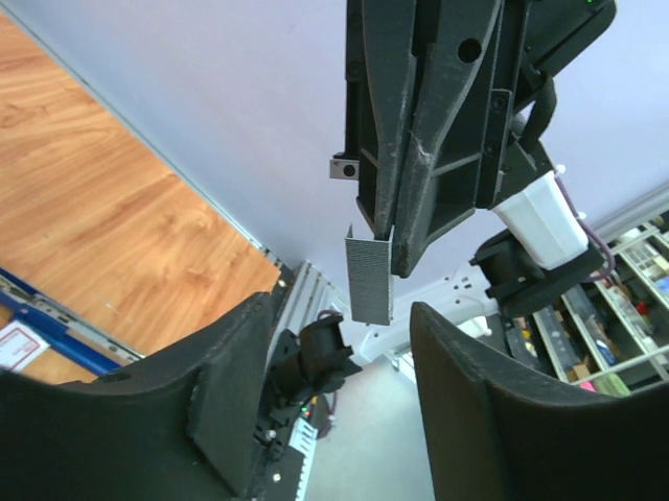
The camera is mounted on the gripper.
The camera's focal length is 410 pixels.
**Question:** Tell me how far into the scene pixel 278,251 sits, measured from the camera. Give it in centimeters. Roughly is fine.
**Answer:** Maybe 88 cm.

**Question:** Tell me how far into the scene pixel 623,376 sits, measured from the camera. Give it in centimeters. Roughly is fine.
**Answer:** Maybe 381 cm.

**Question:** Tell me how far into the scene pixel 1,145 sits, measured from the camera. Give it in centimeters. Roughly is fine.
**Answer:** Maybe 49 cm.

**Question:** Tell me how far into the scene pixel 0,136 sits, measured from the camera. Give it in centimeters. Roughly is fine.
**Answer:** Maybe 50 cm.

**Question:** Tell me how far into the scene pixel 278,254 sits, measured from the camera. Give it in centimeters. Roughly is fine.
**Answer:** Maybe 88 cm.

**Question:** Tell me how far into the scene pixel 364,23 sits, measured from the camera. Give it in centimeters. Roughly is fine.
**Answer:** Maybe 15 cm.

